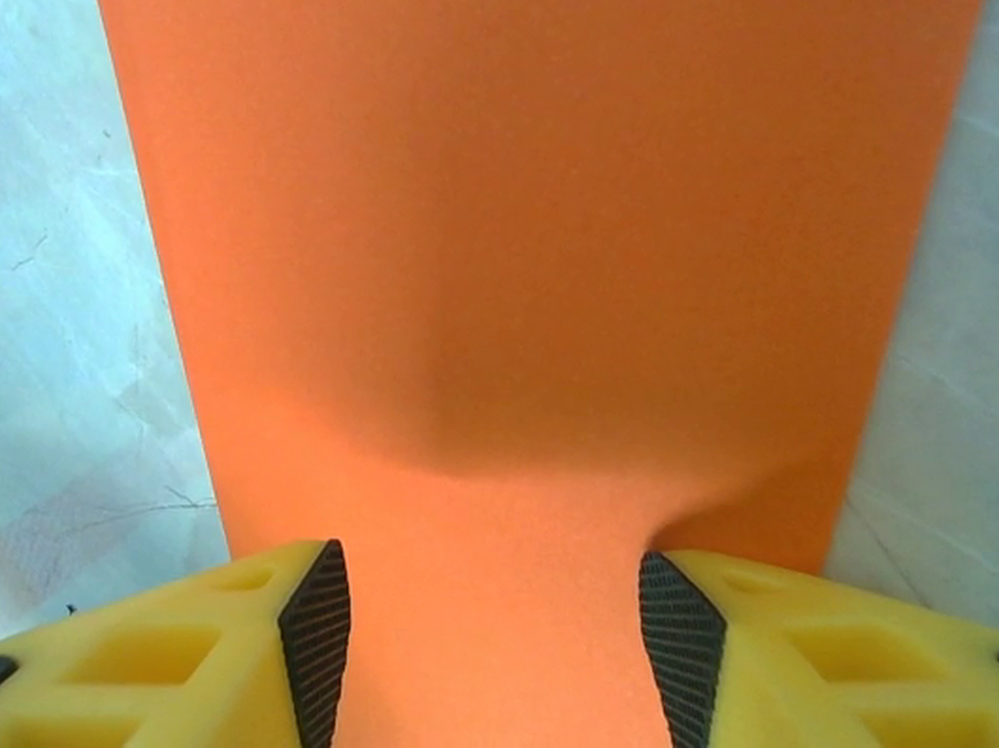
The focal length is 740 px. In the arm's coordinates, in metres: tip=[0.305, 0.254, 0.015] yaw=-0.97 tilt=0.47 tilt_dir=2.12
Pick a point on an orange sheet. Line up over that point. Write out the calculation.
Orange sheet: at (534, 146)
Where the gripper would land: (528, 538)
Error right in the image ≈ 0.002 m
Error up in the image ≈ 0.054 m
Image right, in the arm's axes = (cos(yaw), sin(yaw)) = (cos(-0.97), sin(-0.97)) = (0.565, -0.825)
Image up, in the arm's axes = (-sin(yaw), cos(yaw)) = (0.825, 0.565)
Move = error right · image right + error up · image up = 0.002 · (0.565, -0.825) + 0.054 · (0.825, 0.565) = (0.046, 0.029) m
Goal = tip + move = (0.305, 0.254) + (0.046, 0.029) = (0.351, 0.283) m
Distance to move = √(0.046² + 0.029²) = 0.054 m
Lined up already (within 0.02 m)? 0.054 ≥ 0.02, so no
